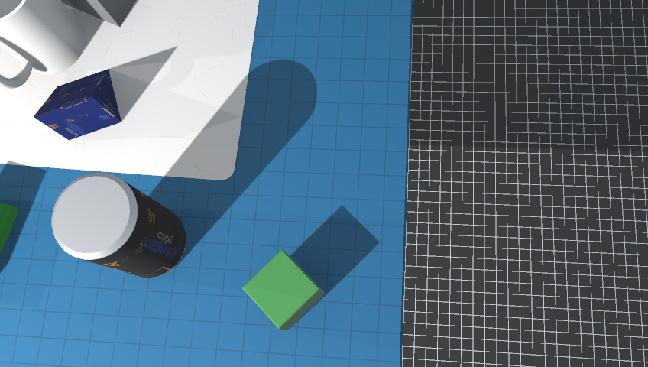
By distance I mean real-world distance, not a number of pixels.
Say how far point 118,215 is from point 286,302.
approx. 147 millimeters
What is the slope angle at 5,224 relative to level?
approx. 90 deg
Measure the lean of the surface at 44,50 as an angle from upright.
approx. 0 deg
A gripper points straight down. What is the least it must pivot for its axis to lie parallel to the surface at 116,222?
approx. 90 deg
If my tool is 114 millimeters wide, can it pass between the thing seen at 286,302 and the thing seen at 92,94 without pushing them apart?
yes
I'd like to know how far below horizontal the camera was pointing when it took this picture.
approx. 74 deg
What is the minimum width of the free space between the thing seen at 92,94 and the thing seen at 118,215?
approx. 93 millimeters
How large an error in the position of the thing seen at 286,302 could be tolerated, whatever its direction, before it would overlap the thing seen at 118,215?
approx. 74 millimeters
